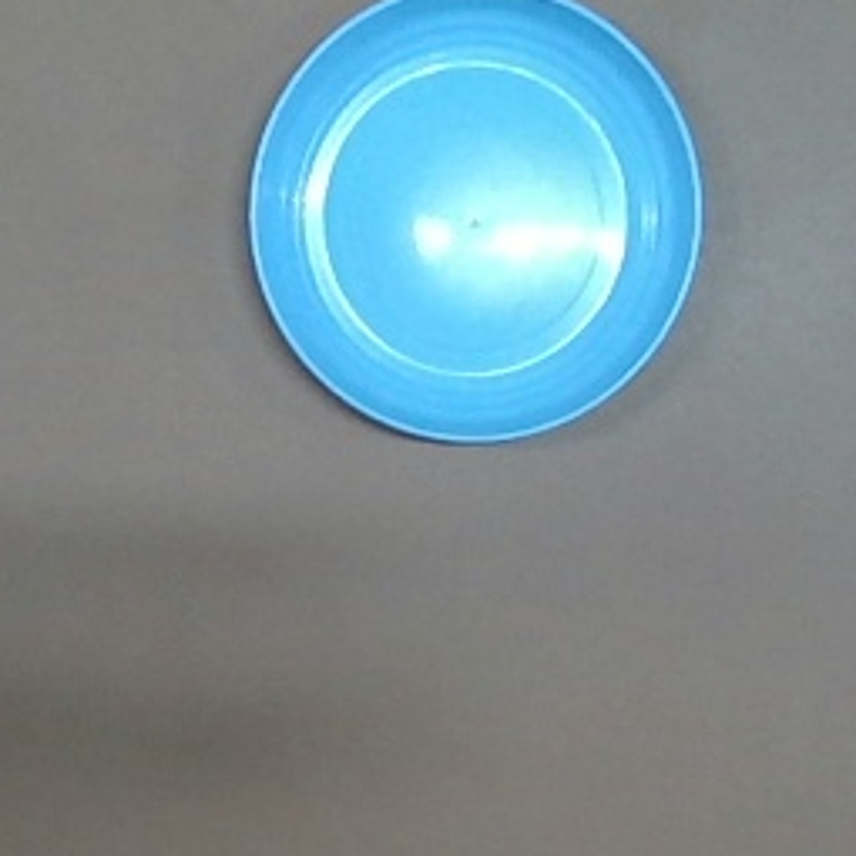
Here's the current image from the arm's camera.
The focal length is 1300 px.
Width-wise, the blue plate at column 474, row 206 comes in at 19.5 cm.
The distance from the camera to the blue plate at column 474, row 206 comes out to 58.2 cm.
